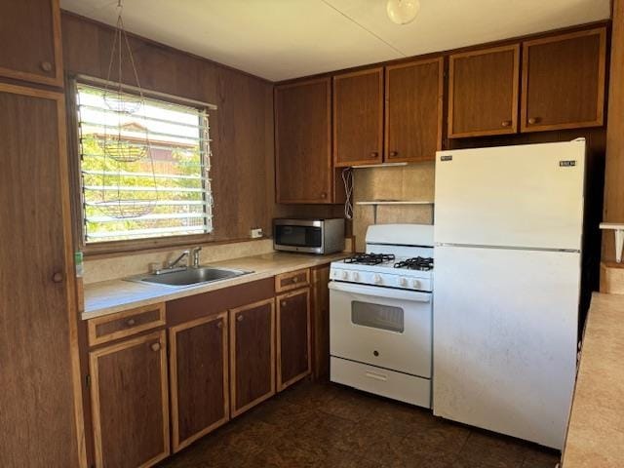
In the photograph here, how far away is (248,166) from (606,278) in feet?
7.83

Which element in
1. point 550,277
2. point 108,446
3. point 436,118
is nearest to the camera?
point 108,446

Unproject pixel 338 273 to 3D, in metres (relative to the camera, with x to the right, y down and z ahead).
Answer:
(0.18, 0.27, 2.96)

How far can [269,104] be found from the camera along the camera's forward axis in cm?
354

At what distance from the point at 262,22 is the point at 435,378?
7.43ft

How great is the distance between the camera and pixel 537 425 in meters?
2.32

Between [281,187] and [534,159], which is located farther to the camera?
[281,187]

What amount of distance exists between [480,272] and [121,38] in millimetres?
2375

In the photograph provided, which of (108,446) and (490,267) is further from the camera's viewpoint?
(490,267)

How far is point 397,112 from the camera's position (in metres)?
3.04

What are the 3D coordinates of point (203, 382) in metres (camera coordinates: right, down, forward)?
(-0.58, 0.80, 2.34)

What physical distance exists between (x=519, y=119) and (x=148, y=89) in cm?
221

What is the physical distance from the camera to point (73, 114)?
7.28ft

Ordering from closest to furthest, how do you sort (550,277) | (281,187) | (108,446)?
1. (108,446)
2. (550,277)
3. (281,187)

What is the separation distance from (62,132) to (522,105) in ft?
7.91

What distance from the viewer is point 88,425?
1.81 metres

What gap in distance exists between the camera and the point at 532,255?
7.43 ft

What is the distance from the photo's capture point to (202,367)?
2328 mm

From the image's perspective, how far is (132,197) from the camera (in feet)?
8.31

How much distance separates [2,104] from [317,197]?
88.2 inches

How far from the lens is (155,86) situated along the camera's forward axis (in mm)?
2633

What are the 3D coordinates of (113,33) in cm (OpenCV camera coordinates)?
(-108, -109, 238)

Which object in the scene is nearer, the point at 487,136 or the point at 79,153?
the point at 79,153
